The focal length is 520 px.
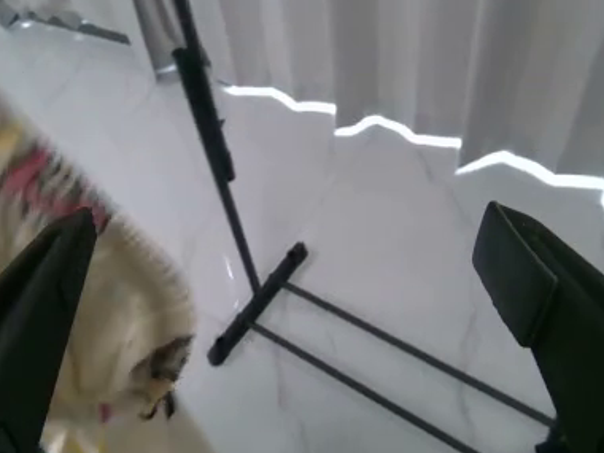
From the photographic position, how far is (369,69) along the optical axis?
62.88 inches

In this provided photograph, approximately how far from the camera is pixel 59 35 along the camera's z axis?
2312 mm

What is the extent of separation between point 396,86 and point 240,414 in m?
1.045

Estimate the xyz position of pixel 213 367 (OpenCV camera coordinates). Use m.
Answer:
(-0.220, 0.349, 1.254)

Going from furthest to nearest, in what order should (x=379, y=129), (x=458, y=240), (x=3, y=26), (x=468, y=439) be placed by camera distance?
(x=3, y=26) > (x=379, y=129) > (x=458, y=240) > (x=468, y=439)

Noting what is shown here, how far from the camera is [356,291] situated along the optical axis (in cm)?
135.4

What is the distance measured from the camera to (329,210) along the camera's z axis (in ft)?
5.032

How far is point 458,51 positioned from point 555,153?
38.3cm

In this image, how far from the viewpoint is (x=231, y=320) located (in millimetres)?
1337

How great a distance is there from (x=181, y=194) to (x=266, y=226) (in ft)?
1.031

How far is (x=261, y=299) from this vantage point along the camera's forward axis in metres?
1.334

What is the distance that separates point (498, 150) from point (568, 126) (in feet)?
0.673

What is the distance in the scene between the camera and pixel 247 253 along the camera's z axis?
3.870ft

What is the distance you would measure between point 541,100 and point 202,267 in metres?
0.997

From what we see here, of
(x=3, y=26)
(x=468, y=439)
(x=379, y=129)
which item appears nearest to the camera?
(x=468, y=439)

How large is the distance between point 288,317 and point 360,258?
258 mm

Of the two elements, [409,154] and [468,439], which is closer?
[468,439]

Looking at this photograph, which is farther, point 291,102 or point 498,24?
point 291,102

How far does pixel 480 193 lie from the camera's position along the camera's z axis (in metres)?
1.506

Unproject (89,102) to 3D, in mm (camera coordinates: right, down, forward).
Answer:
(-847, -496, 1975)

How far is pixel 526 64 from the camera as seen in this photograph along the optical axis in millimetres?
1334

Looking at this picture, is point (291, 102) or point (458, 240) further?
point (291, 102)

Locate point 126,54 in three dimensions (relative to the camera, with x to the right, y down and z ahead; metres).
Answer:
(-0.759, -0.741, 2.153)
